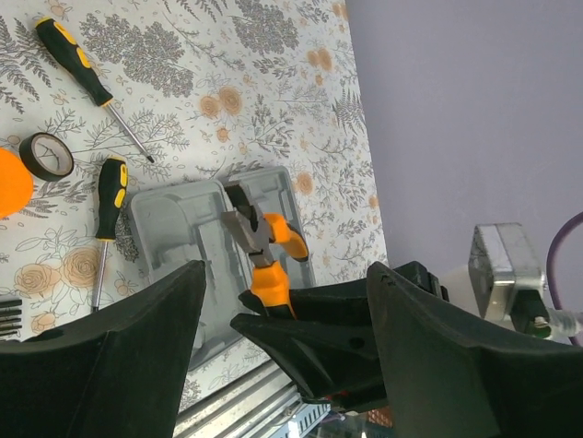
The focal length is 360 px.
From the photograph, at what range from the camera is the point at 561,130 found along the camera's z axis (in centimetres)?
61.3

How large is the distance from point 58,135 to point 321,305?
29.5 cm

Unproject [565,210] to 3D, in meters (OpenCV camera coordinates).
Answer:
(0.486, -0.015, 0.624)

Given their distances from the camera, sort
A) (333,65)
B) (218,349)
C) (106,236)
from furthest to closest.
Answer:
(333,65)
(218,349)
(106,236)

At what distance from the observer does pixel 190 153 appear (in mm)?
444

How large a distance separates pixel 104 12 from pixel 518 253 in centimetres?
44.4

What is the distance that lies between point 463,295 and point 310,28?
0.61 meters

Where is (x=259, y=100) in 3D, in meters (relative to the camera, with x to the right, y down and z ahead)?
(-0.049, -0.179, 0.545)

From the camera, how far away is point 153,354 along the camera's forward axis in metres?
0.09

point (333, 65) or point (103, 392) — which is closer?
point (103, 392)

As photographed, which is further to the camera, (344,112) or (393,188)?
(393,188)

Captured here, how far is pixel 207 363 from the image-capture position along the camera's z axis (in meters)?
0.43

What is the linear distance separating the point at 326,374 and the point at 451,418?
0.557 ft

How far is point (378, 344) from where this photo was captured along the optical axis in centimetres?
12.9

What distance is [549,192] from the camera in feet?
2.09

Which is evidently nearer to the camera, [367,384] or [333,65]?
[367,384]

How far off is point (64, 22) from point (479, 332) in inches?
17.32

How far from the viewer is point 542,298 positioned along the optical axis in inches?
6.68

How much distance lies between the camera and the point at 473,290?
0.663 feet

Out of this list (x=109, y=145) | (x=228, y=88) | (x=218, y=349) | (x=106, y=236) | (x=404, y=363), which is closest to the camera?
(x=404, y=363)

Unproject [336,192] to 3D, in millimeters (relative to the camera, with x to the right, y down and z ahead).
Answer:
(84, -50, 670)

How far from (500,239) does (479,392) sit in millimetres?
150

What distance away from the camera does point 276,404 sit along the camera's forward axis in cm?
50.2
